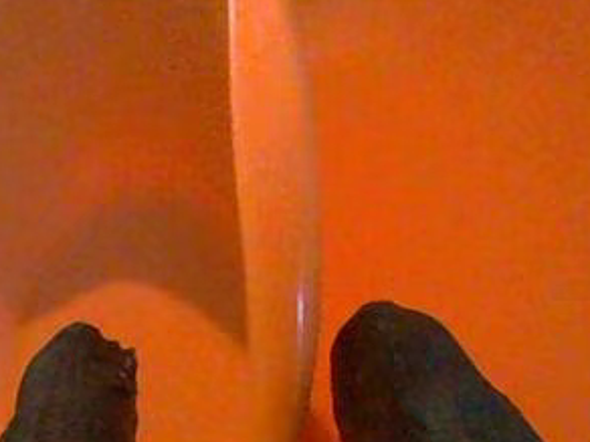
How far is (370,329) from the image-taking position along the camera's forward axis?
3.41 inches

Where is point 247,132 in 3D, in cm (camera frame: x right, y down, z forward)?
(-0.5, -0.9, 8.6)

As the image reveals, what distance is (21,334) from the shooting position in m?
0.20

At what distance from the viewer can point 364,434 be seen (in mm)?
84

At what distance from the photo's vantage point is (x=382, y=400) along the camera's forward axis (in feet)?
0.26

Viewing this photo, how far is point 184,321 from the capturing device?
0.16m

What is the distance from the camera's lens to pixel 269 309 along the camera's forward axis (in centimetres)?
8.6

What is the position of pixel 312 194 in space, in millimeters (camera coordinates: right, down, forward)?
(2, -2, 87)

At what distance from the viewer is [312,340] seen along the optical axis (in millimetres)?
86

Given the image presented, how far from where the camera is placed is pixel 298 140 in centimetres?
8.6

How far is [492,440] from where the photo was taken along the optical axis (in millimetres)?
71
